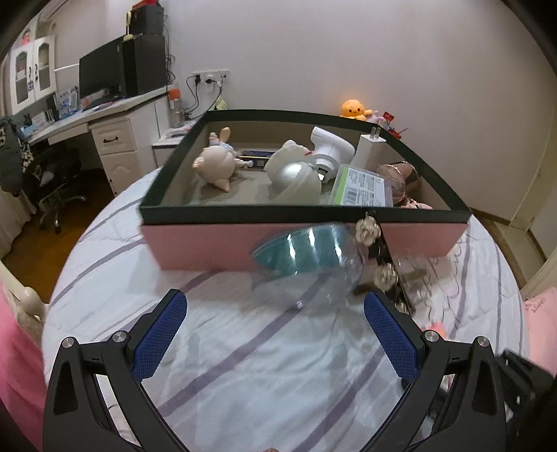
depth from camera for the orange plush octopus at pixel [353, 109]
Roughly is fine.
100 cm
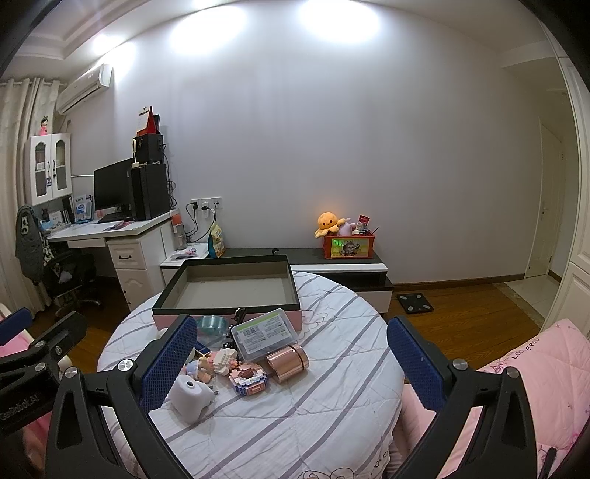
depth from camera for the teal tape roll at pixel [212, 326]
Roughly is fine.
35 cm
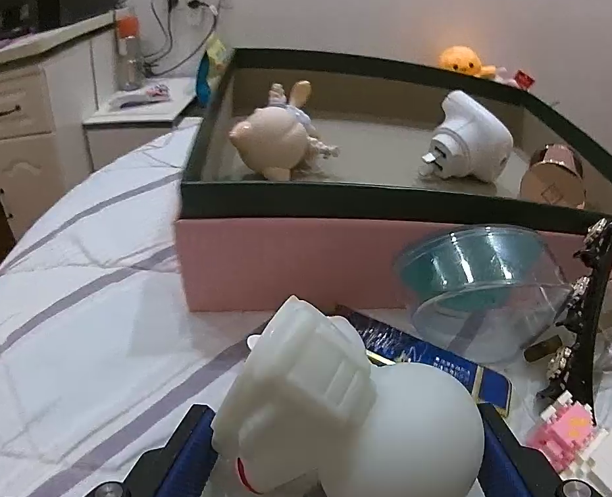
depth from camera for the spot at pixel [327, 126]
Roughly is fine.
32 cm
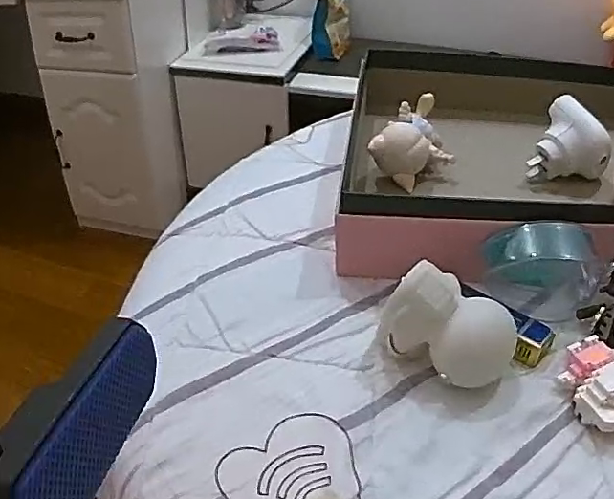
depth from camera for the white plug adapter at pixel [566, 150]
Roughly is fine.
40 cm
